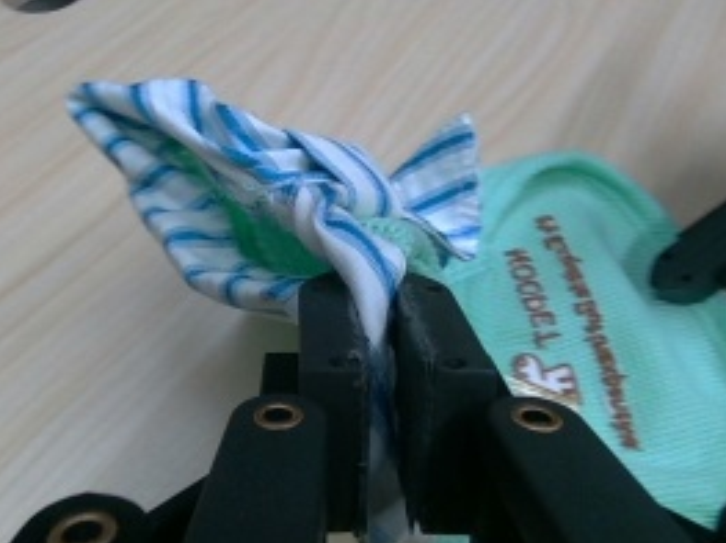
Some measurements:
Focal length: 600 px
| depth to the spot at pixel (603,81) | 32.3 cm |
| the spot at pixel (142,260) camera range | 23.4 cm |
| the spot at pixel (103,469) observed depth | 18.7 cm |
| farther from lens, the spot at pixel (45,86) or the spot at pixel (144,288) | the spot at pixel (45,86) |
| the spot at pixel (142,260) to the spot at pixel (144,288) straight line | 1.3 cm |
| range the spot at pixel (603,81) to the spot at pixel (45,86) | 28.3 cm |
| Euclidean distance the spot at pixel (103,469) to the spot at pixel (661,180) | 26.3 cm |
